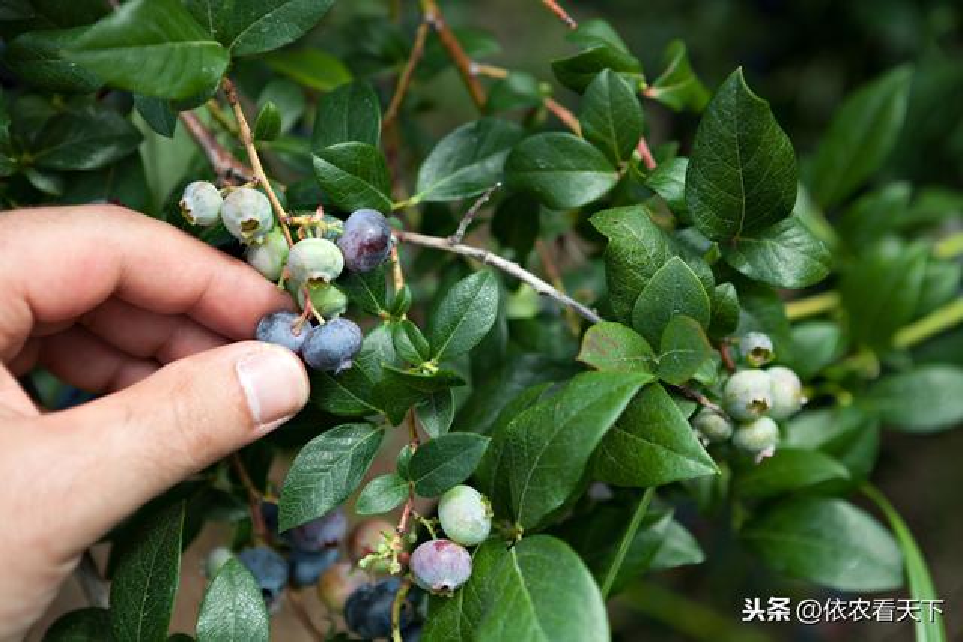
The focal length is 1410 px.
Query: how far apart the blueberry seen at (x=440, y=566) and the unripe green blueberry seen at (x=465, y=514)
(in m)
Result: 0.014 metres.
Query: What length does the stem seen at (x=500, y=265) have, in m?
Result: 0.056 metres.
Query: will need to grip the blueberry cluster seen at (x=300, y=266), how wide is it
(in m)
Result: 0.040 metres.
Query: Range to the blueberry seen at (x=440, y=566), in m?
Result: 0.329 metres.
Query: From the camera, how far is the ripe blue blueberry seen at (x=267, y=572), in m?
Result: 0.385 metres.
